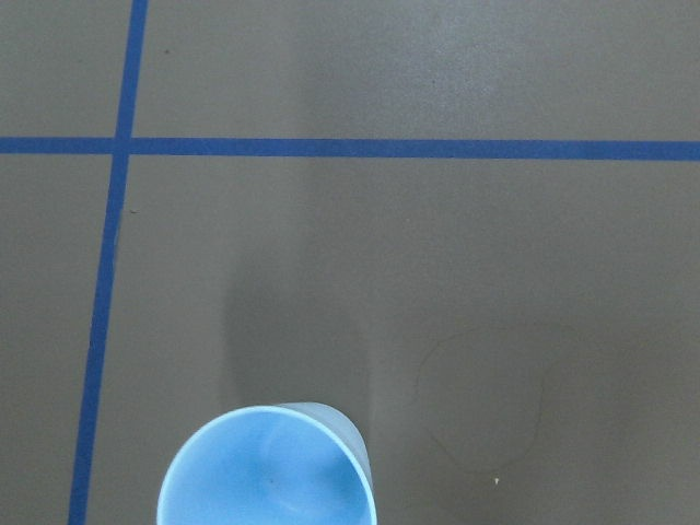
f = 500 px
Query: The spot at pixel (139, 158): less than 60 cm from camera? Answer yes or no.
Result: Yes
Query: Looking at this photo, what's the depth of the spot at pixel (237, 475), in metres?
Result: The distance between the lens and the spot at pixel (237, 475) is 0.232 m.
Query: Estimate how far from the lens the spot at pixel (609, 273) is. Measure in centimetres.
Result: The spot at pixel (609, 273) lies at roughly 24.9 cm from the camera.
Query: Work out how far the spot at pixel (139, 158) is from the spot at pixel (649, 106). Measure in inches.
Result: The distance from the spot at pixel (139, 158) to the spot at pixel (649, 106) is 10.8 in.
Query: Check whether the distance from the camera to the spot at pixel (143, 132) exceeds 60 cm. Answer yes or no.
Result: No
